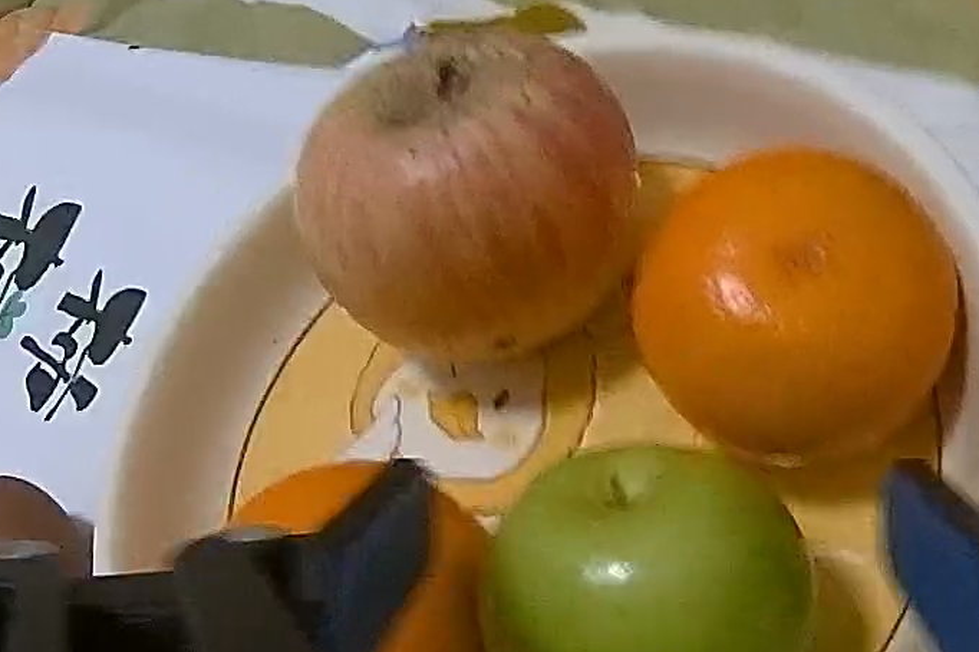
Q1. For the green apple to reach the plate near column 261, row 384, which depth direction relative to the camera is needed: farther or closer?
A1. farther

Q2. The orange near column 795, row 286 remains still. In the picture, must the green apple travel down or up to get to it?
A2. up

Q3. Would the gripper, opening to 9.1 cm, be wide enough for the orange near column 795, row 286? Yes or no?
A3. Yes

